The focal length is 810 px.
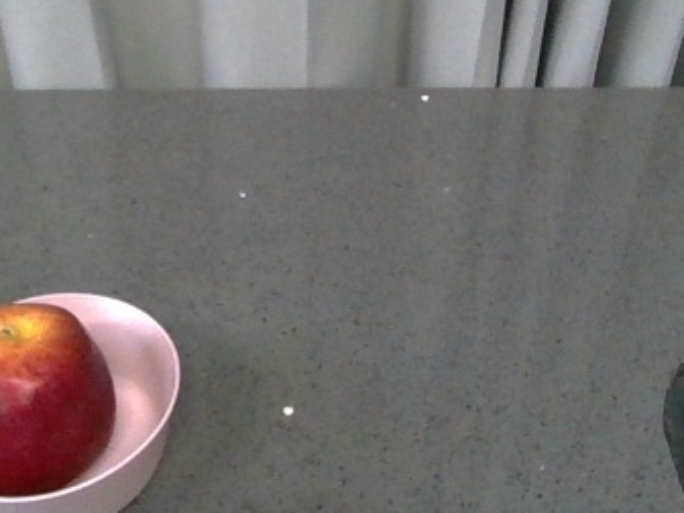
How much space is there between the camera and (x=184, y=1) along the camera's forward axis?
2.277 ft

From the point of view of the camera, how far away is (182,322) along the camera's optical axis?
46.7 cm

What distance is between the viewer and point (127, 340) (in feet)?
1.350

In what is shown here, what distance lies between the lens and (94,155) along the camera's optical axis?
2.050 feet

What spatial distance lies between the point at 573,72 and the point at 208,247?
0.394 m

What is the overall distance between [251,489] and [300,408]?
55 mm

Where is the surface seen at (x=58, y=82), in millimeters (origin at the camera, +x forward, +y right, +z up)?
(722, -263, 161)

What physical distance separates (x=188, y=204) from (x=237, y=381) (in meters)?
0.182

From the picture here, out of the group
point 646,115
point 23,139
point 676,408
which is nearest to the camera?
point 676,408

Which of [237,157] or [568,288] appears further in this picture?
[237,157]

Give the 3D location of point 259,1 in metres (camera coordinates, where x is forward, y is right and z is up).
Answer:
(0.681, -0.071, 0.220)

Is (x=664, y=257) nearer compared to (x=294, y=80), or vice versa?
(x=664, y=257)

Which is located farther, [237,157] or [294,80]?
[294,80]

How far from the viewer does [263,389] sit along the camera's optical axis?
427 millimetres

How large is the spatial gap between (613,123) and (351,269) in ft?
1.052

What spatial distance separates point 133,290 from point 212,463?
5.67 inches

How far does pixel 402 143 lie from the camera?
662 mm

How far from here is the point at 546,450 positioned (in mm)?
407

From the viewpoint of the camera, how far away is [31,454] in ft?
1.080

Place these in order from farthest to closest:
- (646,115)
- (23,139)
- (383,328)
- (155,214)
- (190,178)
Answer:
(646,115) → (23,139) → (190,178) → (155,214) → (383,328)

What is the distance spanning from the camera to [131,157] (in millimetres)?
624

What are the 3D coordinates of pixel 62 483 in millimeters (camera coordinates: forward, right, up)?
(352, -123, -100)
